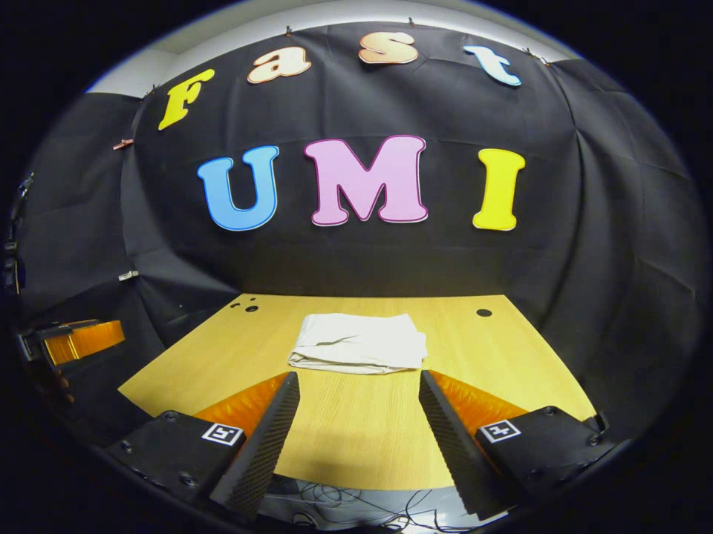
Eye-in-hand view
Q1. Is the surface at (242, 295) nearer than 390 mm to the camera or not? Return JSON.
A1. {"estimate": false}

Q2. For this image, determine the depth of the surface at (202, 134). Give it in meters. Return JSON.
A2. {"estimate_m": 0.562}

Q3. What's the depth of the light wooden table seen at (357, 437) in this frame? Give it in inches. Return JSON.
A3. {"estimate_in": 12.5}

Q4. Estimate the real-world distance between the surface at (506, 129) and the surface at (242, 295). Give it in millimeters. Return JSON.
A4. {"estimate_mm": 1234}

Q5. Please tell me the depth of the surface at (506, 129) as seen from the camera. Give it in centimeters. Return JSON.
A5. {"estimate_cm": 51.8}

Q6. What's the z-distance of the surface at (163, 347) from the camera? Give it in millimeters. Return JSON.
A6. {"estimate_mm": 852}

